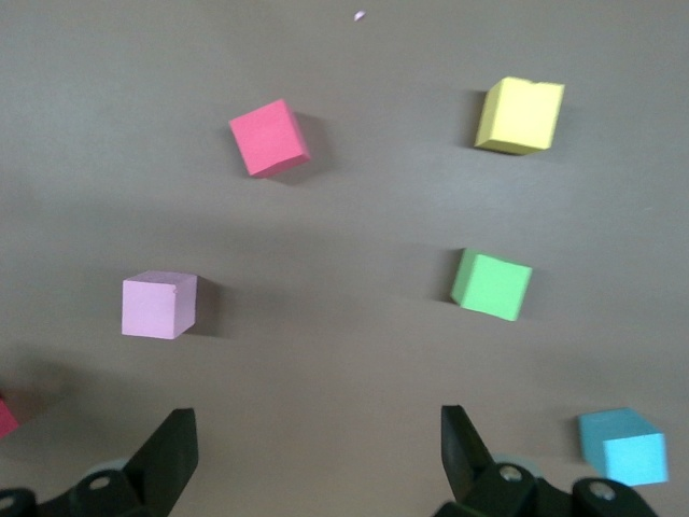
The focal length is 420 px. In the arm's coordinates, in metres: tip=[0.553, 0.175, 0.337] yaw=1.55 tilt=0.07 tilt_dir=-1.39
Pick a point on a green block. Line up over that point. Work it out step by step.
Green block: pixel (491, 284)
Spot straight below the gripper: (354, 273)
Offset right in the image ≈ 0.148 m
Offset up in the image ≈ -0.005 m
Image right, in the arm's axes = (cos(yaw), sin(yaw)) = (cos(1.55), sin(1.55)) = (0.021, 1.000)
Image up, in the arm's axes = (-sin(yaw), cos(yaw)) = (-1.000, 0.021)
Move = offset right × image right + offset up × image up = 0.148 × (0.021, 1.000) + (-0.005) × (-1.000, 0.021) = (0.008, 0.148) m
Goal = tip + move = (0.553, 0.175) + (0.008, 0.148) = (0.561, 0.323) m
Distance to move = √(0.008² + 0.148²) = 0.148 m
Lined up already (within 0.02 m)? 0.148 ≥ 0.02, so no
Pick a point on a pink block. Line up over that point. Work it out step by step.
Pink block: pixel (269, 137)
Spot straight below the gripper: (354, 273)
Offset right in the image ≈ -0.082 m
Offset up in the image ≈ 0.150 m
Image right, in the arm's axes = (cos(yaw), sin(yaw)) = (cos(1.55), sin(1.55)) = (0.021, 1.000)
Image up, in the arm's axes = (-sin(yaw), cos(yaw)) = (-1.000, 0.021)
Move = offset right × image right + offset up × image up = -0.082 × (0.021, 1.000) + 0.150 × (-1.000, 0.021) = (-0.152, -0.079) m
Goal = tip + move = (0.553, 0.175) + (-0.152, -0.079) = (0.401, 0.096) m
Distance to move = √((-0.152)² + (-0.079)²) = 0.171 m
Lined up already (within 0.02 m)? 0.171 ≥ 0.02, so no
